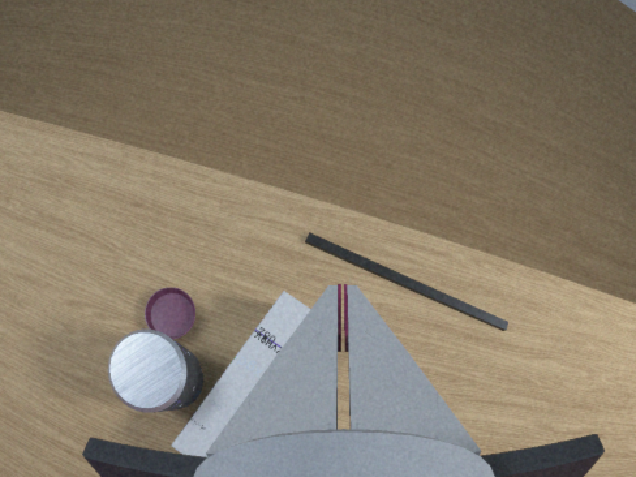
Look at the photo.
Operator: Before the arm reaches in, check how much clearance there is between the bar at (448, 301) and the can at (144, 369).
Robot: around 7.5 inches
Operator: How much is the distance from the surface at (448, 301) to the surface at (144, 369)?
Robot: around 14.2 inches
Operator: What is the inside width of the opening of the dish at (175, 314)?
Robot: around 2.3 inches
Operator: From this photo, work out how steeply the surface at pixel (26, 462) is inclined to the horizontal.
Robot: around 0°
